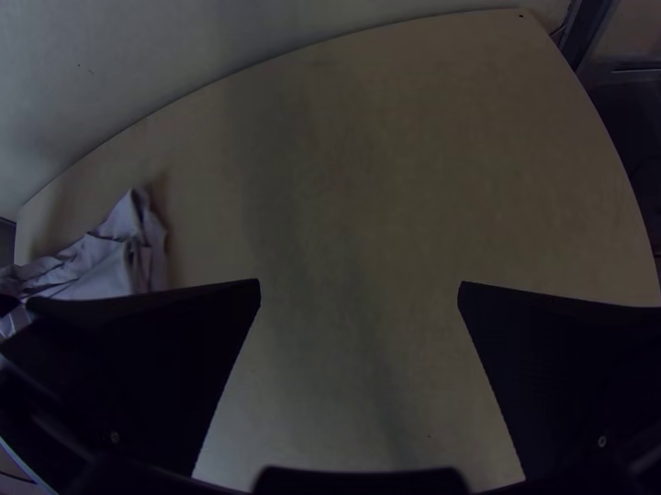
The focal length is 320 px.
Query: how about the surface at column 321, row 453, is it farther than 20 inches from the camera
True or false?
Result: False
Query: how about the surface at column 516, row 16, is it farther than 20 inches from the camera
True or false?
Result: False
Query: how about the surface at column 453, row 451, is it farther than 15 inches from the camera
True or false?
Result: False
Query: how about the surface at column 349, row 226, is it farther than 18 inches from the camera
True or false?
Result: False
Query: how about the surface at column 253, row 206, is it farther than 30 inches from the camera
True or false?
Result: False
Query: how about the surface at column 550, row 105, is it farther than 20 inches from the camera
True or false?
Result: False
